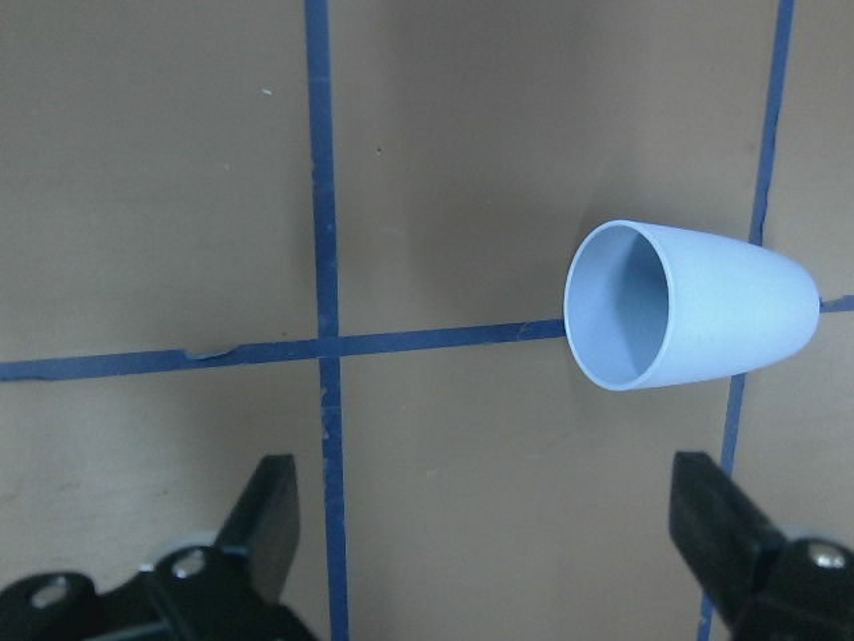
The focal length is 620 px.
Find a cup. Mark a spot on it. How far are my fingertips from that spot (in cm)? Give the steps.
Where the fingertips would meet: pixel (482, 470), depth ≈ 15.9 cm
Cup: pixel (671, 306), depth ≈ 25.4 cm
Forward = object depth - fingertip depth = 25.4 - 15.9 = 9.5 cm
Right of the fingertips ≈ 8.4 cm
Down from the fingertips ≈ -4.4 cm
Distance = sqrt(forward^2 + right^2 + down^2) = sqrt(9.5^2 + 8.4^2 + (-4.4)^2) = 13.4 cm
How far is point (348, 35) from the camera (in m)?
0.27
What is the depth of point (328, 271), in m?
0.29
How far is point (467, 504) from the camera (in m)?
0.34
